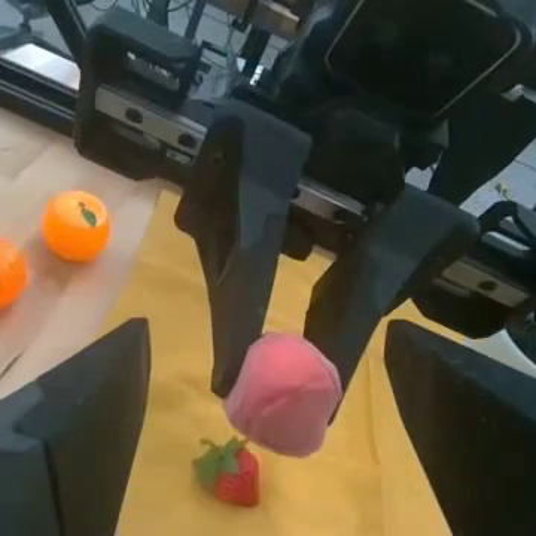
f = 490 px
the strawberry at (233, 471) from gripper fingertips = 19.2 cm.
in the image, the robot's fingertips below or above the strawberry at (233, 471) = Above.
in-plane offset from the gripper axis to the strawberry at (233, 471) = 0.1 cm right; 14.9 cm down.
